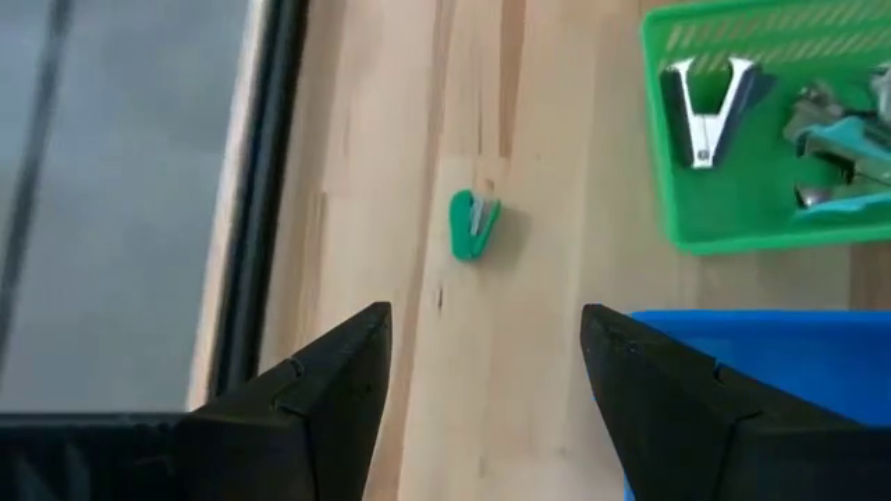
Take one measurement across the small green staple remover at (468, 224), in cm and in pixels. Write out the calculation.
Real size ≈ 3.7 cm
Opposite edges: (456, 257), (479, 196)
Size in the image = √((479 − 456)² + (257 − 196)²) = 65 px
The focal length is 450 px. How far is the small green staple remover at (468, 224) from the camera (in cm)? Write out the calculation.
Distance = focal length × real size / size in the image = 450 × 3.7 / 65 = 25.6 cm
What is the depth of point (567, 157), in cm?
25.9
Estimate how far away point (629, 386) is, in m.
0.08
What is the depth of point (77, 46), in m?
1.35
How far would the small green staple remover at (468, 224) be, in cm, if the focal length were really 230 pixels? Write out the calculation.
Distance = focal length × real size / size in the image = 230 × 3.7 / 65 = 13.1 cm
